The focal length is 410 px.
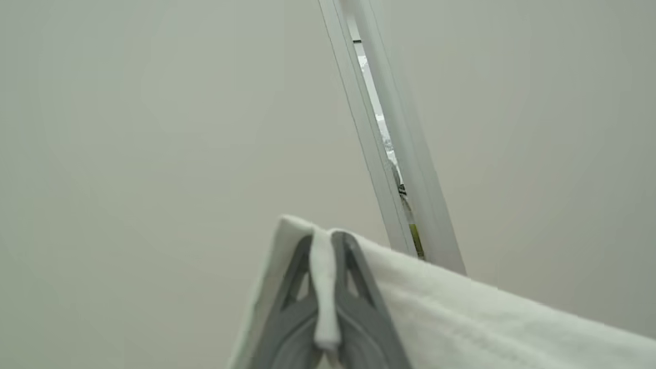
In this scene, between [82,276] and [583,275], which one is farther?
[583,275]

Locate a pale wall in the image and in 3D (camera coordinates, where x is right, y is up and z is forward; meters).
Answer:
(55,140), at (-0.272, 0.044, 0.417)

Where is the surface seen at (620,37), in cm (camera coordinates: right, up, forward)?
(41.8, 21.1, 58.7)

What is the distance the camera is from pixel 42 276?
0.385 meters

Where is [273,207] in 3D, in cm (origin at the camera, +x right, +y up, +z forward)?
(-5.7, -2.5, 44.1)

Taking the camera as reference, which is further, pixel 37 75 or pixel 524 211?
pixel 524 211

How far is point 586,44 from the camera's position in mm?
575

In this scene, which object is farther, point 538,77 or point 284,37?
point 538,77

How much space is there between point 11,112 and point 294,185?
0.289m

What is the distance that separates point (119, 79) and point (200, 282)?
22.7 cm

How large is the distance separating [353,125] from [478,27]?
0.223 metres

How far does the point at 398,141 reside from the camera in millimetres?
499

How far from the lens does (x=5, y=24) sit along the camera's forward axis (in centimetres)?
42.7

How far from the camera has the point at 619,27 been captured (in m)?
0.589

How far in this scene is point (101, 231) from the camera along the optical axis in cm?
40.5

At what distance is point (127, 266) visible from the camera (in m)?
0.402

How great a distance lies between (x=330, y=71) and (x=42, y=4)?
30.4cm

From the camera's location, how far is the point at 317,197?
0.456m
